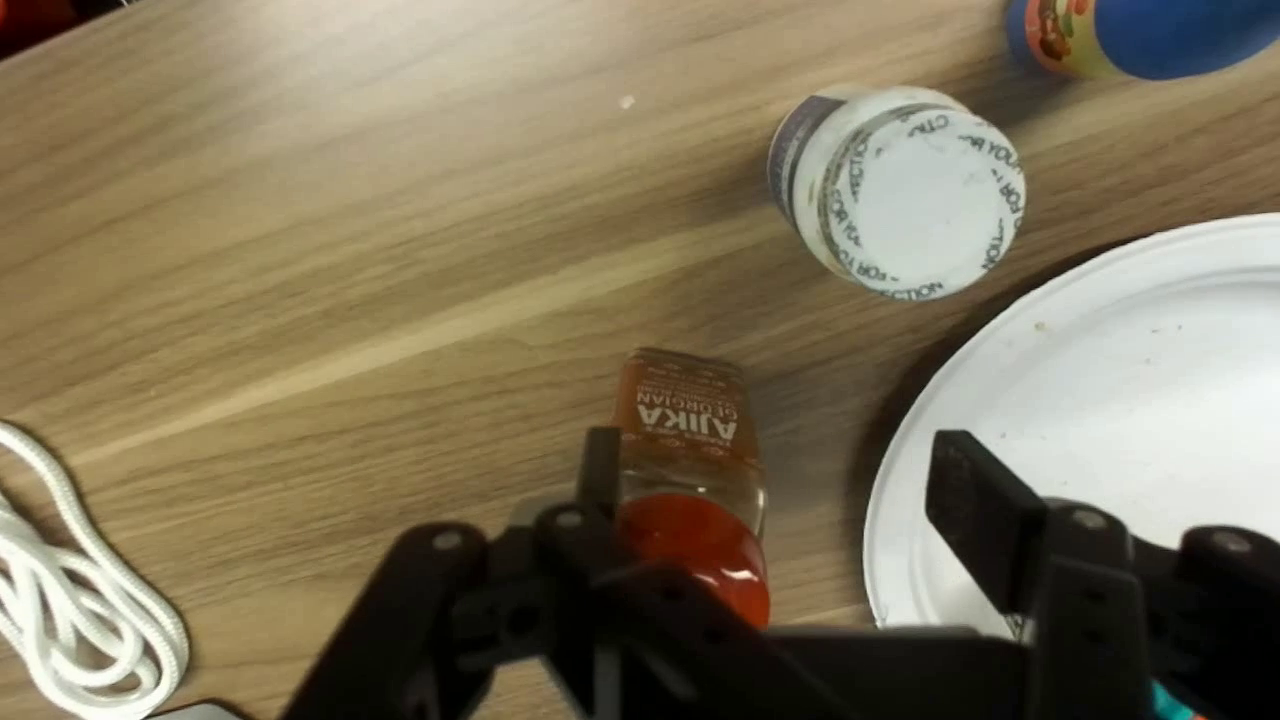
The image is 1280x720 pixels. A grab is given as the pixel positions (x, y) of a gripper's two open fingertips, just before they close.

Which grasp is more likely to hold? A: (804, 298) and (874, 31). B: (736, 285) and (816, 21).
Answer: A

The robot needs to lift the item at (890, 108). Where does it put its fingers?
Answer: [[807, 297], [959, 58]]

